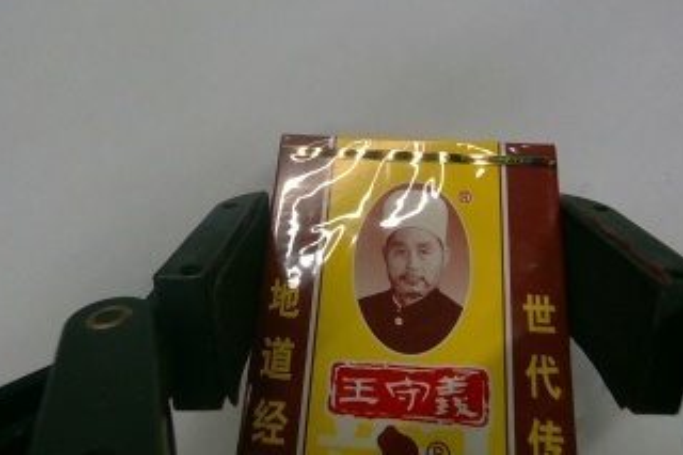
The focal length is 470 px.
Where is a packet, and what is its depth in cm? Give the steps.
Location: (410, 353)
Opposite edges: (261, 294), (564, 294)
Span in the image = 564 − 261 = 303 px
Physical span ≈ 5.1 cm
Distance = focal length × physical span / span in the image = 470 × 5.1 / 303 = 7.9 cm
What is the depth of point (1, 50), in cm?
14.3
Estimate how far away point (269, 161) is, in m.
0.125
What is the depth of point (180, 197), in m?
0.123
